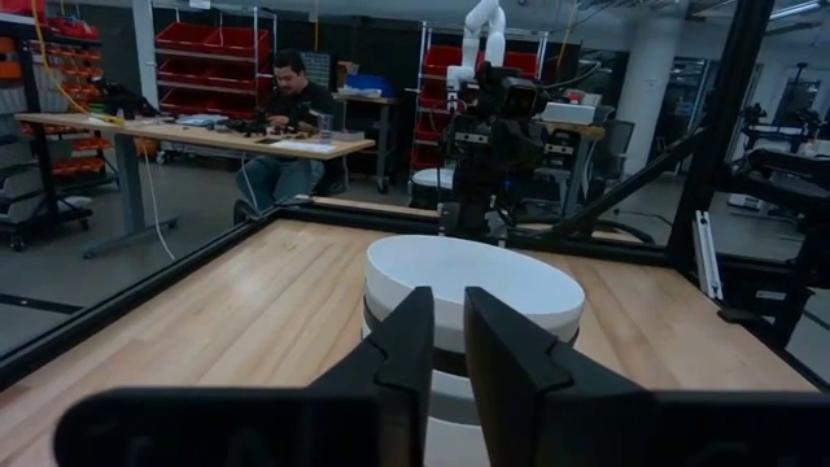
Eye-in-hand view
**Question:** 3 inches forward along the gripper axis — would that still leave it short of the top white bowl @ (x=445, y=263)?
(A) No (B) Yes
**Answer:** (B) Yes

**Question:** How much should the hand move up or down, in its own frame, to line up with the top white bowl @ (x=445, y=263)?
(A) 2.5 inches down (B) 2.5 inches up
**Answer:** (A) 2.5 inches down

